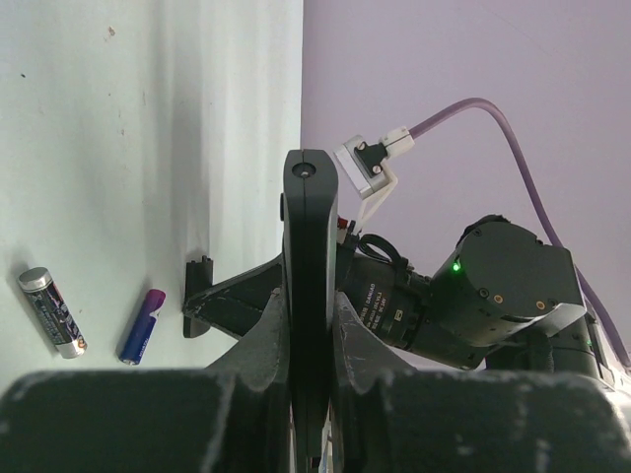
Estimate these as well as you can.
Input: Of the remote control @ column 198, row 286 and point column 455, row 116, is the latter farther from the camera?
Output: yes
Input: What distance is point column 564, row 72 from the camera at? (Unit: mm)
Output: Point column 564, row 72 sits about 706 mm away.
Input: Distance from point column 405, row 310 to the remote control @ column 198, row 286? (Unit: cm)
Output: About 15.4 cm.
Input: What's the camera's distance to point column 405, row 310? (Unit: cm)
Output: Its depth is about 26.6 cm.
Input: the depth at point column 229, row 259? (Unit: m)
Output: About 0.375 m from the camera.
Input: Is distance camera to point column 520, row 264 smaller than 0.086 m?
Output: no
